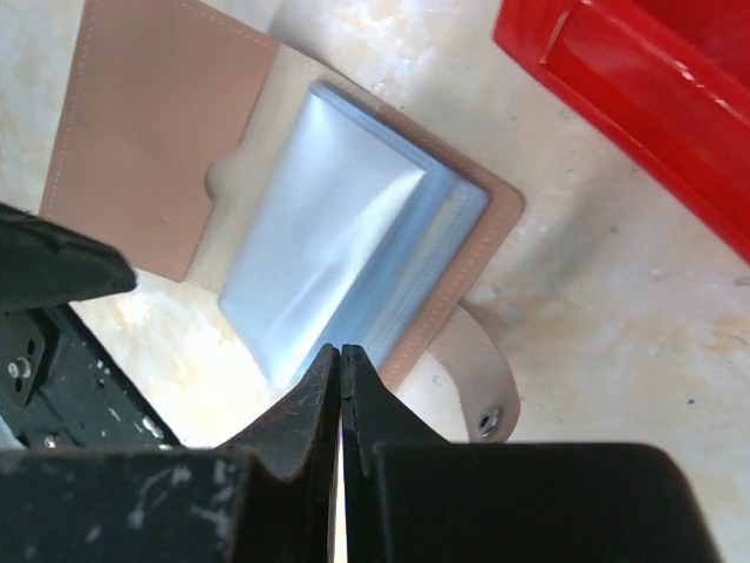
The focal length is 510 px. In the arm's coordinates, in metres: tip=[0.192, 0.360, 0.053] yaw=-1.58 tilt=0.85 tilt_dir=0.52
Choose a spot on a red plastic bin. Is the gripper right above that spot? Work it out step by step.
Red plastic bin: at (710, 81)
Spot straight below the gripper: (393, 330)
Error right in the picture ≈ 0.082 m
Error up in the picture ≈ 0.067 m
Picture right, in the arm's axes = (cos(yaw), sin(yaw)) = (cos(-1.58), sin(-1.58)) = (-0.009, -1.000)
Picture up, in the arm's axes = (-sin(yaw), cos(yaw)) = (1.000, -0.009)
Move = error right · picture right + error up · picture up = 0.082 · (-0.009, -1.000) + 0.067 · (1.000, -0.009) = (0.066, -0.083) m
New position = tip + move = (0.192, 0.360) + (0.066, -0.083) = (0.258, 0.277) m
Distance to move = √(0.066² + (-0.083)²) = 0.106 m
Lined up (within 0.02 m)? 0.106 ≥ 0.02, so no
